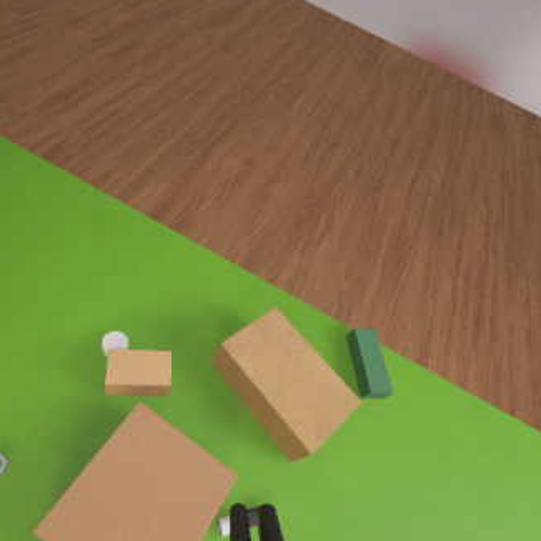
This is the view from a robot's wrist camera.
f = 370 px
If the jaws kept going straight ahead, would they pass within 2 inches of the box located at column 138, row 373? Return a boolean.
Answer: false
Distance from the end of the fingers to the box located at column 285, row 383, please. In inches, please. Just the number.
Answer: 9.7
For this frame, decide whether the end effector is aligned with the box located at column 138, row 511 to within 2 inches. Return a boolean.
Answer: false
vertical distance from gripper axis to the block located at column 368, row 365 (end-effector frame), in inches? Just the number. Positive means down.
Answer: -0.5
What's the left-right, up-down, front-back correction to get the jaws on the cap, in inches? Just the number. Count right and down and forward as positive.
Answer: [-5.0, -1.8, 10.3]
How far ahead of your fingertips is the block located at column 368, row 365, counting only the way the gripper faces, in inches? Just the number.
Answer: 12.3
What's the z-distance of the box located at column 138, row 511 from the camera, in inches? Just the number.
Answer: 11.2
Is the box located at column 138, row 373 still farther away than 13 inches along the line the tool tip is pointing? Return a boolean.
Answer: false
